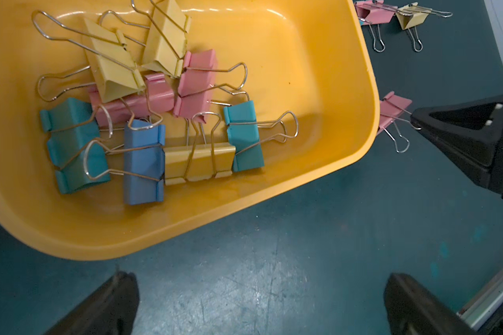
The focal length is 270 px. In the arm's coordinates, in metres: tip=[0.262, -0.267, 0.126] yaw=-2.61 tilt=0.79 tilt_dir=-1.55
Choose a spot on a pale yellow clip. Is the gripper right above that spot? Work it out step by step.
Pale yellow clip: pixel (120, 81)
Spot straight below the gripper: (192, 240)
Gap right in the image ≈ -0.056 m
Gap up in the image ≈ 0.096 m
Image right, in the arm's axes = (cos(yaw), sin(yaw)) = (cos(-2.61), sin(-2.61)) = (-0.862, -0.507)
Image up, in the arm's axes = (-sin(yaw), cos(yaw)) = (0.507, -0.862)
Move = gap right * image right + gap up * image up = -0.056 * (-0.862, -0.507) + 0.096 * (0.507, -0.862) = (0.097, -0.054) m
New position = tip + move = (0.262, -0.267) + (0.097, -0.054) = (0.359, -0.321) m
Distance to move = sqrt(0.097^2 + (-0.054)^2) = 0.111 m
Lined up (within 0.02 m)? 0.111 >= 0.02, so no
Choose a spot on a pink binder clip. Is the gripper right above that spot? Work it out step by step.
Pink binder clip: pixel (388, 106)
Spot straight below the gripper: (192, 240)
Gap right in the image ≈ 0.194 m
Gap up in the image ≈ 0.118 m
Image right, in the arm's axes = (cos(yaw), sin(yaw)) = (cos(-2.61), sin(-2.61)) = (-0.862, -0.507)
Image up, in the arm's axes = (-sin(yaw), cos(yaw)) = (0.507, -0.862)
Move = gap right * image right + gap up * image up = 0.194 * (-0.862, -0.507) + 0.118 * (0.507, -0.862) = (-0.107, -0.200) m
New position = tip + move = (0.262, -0.267) + (-0.107, -0.200) = (0.155, -0.467) m
Distance to move = sqrt((-0.107)^2 + (-0.200)^2) = 0.227 m
Lined up (within 0.02 m)? 0.227 >= 0.02, so no
